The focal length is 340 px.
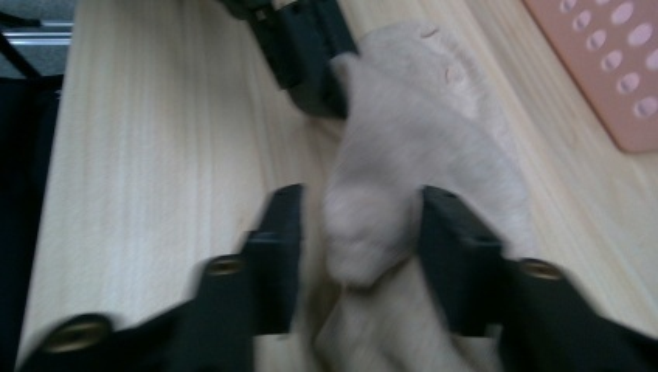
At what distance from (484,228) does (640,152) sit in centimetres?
16.6

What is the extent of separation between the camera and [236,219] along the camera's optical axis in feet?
0.431

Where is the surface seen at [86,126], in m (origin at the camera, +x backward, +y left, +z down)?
(-0.141, 0.102, -0.025)

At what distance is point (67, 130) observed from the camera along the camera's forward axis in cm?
13.9

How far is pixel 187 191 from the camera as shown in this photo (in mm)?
134

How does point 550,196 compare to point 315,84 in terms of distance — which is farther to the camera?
point 550,196

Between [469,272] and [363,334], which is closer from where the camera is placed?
[469,272]

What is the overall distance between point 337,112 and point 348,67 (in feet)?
0.044

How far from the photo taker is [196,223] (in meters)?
0.128

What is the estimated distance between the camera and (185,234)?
126 mm

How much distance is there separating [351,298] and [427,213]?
0.109 ft

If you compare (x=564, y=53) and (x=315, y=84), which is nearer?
(x=315, y=84)

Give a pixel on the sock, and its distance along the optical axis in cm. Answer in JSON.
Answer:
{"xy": [419, 148], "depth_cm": 11.0}

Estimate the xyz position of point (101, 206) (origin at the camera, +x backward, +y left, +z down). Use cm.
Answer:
(-12.7, 8.6, 0.8)

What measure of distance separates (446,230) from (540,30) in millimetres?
202

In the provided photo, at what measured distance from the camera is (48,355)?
0.165ft

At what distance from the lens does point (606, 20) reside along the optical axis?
170 millimetres

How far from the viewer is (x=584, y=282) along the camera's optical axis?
0.453ft
